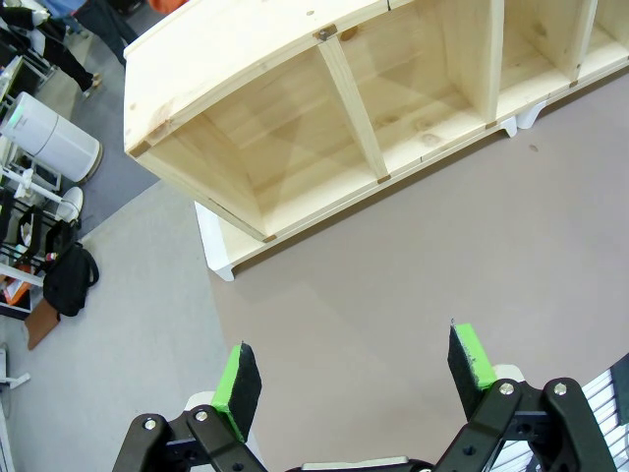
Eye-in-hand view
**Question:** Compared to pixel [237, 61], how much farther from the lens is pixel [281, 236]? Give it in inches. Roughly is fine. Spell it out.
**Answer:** ten inches

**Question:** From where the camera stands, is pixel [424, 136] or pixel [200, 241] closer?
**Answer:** pixel [424, 136]

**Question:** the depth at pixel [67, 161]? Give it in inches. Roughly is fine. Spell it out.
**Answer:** eighty-four inches

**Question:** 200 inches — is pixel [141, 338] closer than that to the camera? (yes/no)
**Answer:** yes

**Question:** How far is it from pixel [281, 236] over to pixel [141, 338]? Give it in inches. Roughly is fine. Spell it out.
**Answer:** fifty-nine inches

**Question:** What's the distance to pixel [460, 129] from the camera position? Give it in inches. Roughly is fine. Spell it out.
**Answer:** eighteen inches

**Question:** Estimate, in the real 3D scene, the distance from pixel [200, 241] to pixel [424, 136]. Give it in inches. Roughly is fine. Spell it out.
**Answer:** fifty-six inches

